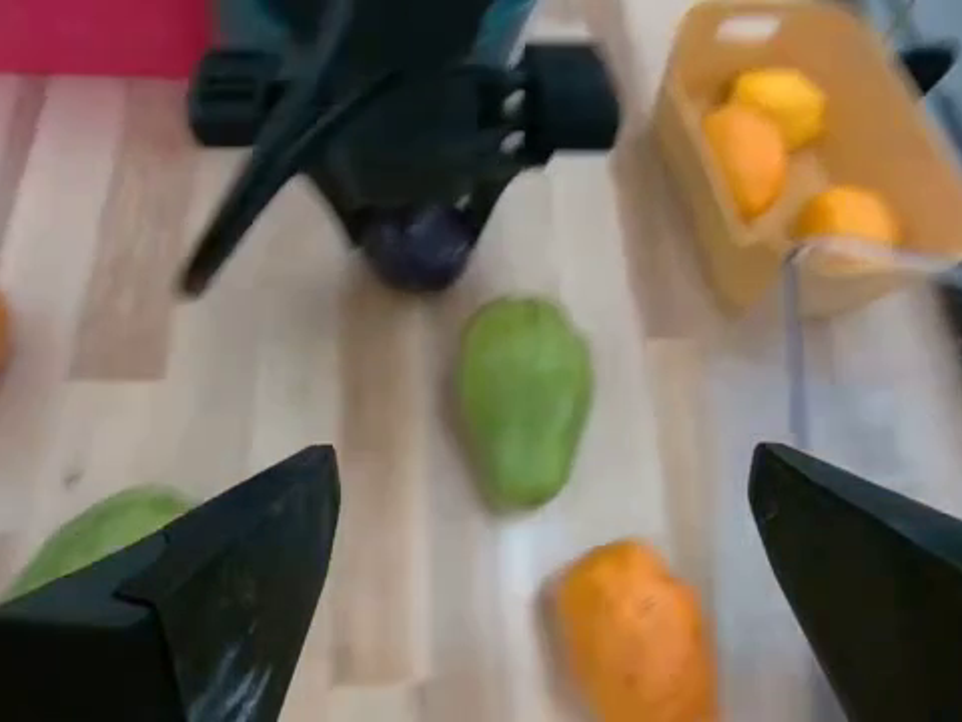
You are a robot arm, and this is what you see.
Considering the orange basket seen at (880, 149) and the dark purple fruit seen at (417, 243), the object farther from the gripper's fingertips is the orange basket.
The way the dark purple fruit seen at (417, 243) must go, vertically in the frame, to land at the green squash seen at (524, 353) is down.
Along the image's vertical axis, the green squash is displaced from the orange fruit seen at (742, 133) in this direction: down.
To place the dark purple fruit seen at (417, 243) at the orange fruit seen at (742, 133), the robot would have to move it horizontally to the right in the image.
If the green squash were picked up and set down at the orange fruit seen at (742, 133), it would have traveled across the image to the right.
